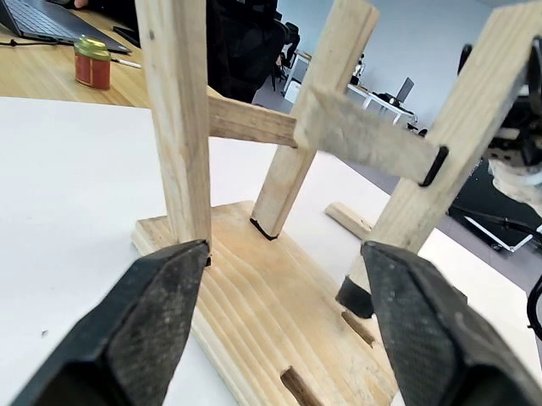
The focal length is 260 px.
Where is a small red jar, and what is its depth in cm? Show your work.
Position in the image: (93, 57)
Endpoints: (92, 39), (92, 86)
Apparent span = 86 − 39 = 47 px
Actual span ≈ 7.7 cm
Distance from the camera = focal length × actual span / apparent span = 260 × 7.7 / 47 = 42.6 cm
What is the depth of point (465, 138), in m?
0.17
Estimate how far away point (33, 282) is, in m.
0.18
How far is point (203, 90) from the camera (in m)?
0.13
